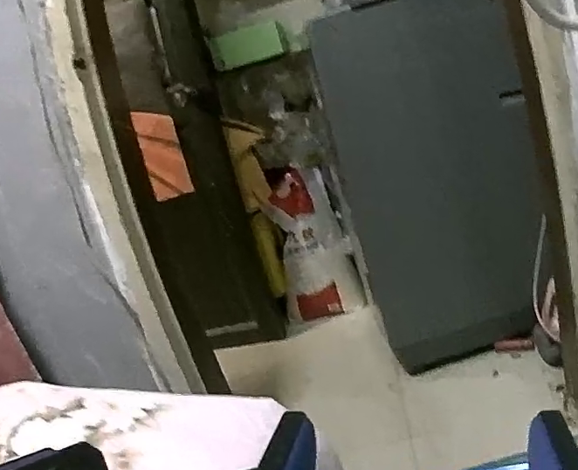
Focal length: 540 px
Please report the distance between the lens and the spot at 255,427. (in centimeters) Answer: 39.3 centimetres.
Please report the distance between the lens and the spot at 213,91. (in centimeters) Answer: 162.3 centimetres.
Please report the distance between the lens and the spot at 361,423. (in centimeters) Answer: 114.3 centimetres.
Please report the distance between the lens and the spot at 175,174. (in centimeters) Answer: 158.1 centimetres.
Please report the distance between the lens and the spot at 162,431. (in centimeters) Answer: 38.6 centimetres.
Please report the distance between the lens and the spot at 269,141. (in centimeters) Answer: 170.7 centimetres.
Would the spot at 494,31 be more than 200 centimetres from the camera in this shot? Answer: No.
